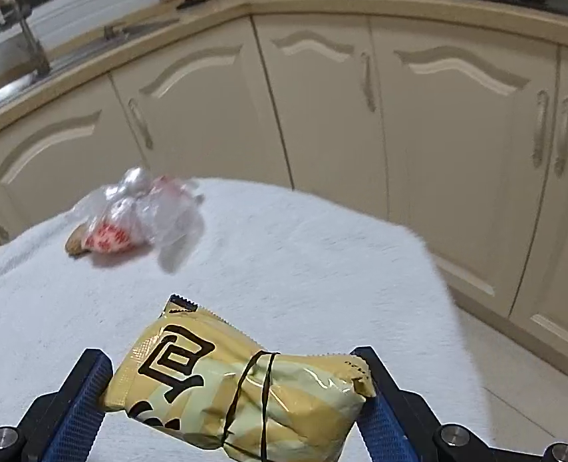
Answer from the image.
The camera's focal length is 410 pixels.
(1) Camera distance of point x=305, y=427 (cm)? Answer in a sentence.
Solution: Seen from the camera, point x=305, y=427 lies at a depth of 8.9 centimetres.
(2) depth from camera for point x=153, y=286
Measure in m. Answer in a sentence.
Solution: Point x=153, y=286 has a depth from the camera of 0.311 metres.
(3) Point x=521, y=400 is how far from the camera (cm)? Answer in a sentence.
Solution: Point x=521, y=400 is at a depth of 81.1 centimetres.
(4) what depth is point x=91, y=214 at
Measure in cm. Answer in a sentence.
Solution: Point x=91, y=214 lies at roughly 33.0 centimetres from the camera.
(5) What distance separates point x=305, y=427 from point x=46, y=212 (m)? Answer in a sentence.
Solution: Measured point to point, point x=305, y=427 and point x=46, y=212 are 0.961 metres apart.
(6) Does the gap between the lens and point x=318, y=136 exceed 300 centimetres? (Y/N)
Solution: N
